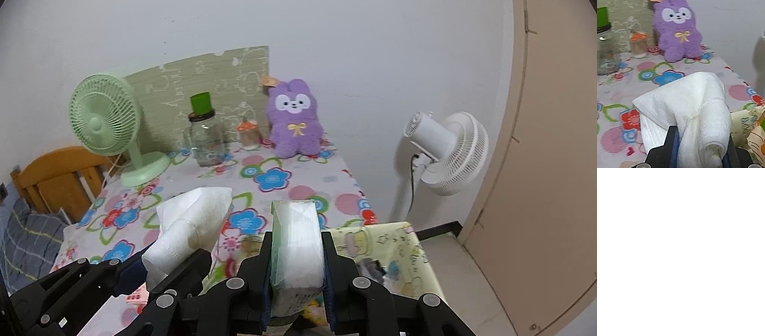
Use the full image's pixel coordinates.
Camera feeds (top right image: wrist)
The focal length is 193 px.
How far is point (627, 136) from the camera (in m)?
0.332
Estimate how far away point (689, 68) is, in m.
0.535
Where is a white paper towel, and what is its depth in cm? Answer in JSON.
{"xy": [695, 111], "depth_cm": 10.8}
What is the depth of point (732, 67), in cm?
87.2
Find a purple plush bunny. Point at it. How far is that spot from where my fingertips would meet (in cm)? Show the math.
Where the fingertips would meet: at (696, 132), depth ≈ 13.1 cm
Purple plush bunny: at (678, 30), depth ≈ 54.9 cm
Ahead = object depth - fingertip depth = 54.9 - 13.1 = 41.8 cm
Right of the fingertips ≈ -5.5 cm
Down from the fingertips ≈ -18.8 cm
Total distance = sqrt(ahead^2 + right^2 + down^2) = sqrt(41.8^2 + (-5.5)^2 + (-18.8)^2) = 46.2 cm
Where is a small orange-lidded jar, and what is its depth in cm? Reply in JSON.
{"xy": [639, 44], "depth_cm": 56.7}
